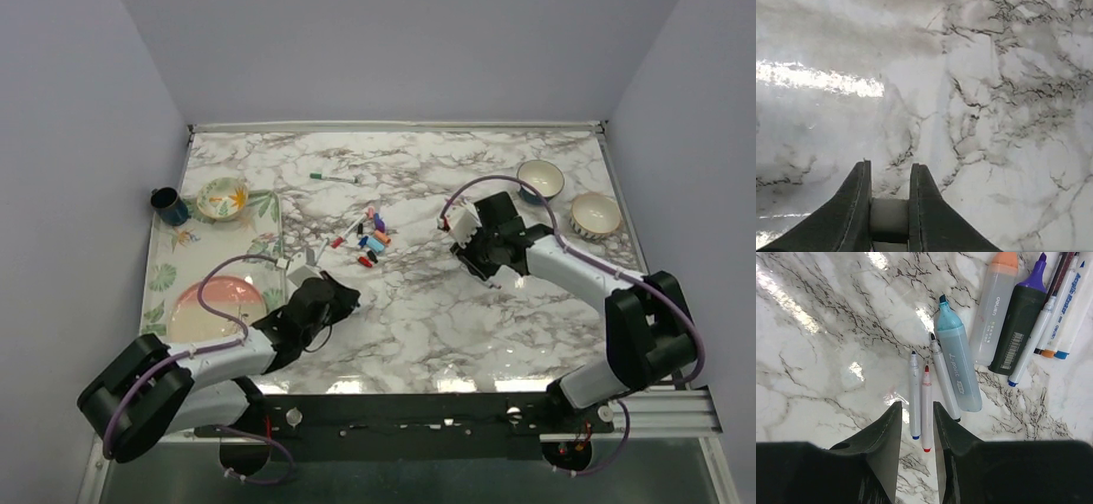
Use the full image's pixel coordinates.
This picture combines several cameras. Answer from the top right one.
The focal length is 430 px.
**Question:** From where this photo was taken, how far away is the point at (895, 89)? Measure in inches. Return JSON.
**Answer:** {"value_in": 7.9}

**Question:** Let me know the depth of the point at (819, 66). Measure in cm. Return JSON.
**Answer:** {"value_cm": 17.3}

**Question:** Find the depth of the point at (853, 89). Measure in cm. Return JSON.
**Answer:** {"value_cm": 18.4}

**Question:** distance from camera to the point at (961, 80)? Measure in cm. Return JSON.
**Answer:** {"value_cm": 23.0}

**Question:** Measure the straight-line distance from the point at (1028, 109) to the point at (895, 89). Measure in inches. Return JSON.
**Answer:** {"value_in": 4.2}

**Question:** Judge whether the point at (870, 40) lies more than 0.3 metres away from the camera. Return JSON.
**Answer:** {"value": false}

